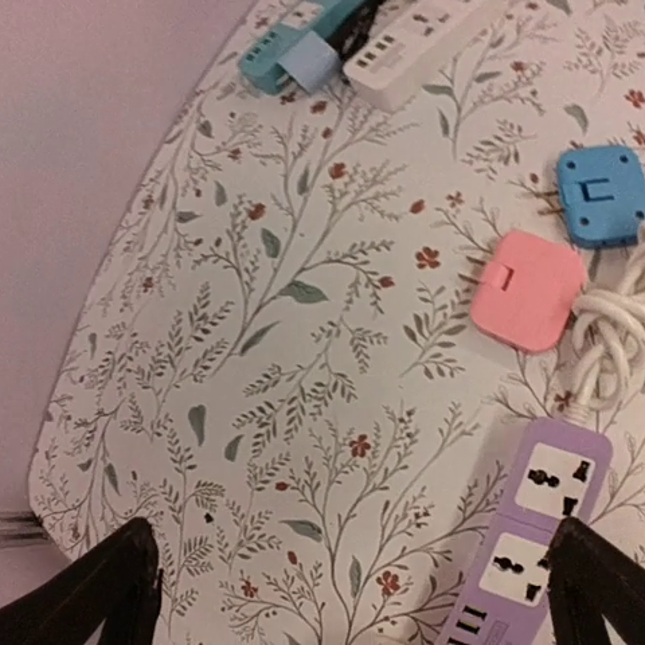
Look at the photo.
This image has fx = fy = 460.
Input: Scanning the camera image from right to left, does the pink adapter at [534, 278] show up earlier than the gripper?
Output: yes
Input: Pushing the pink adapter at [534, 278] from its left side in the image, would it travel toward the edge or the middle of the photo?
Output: the edge
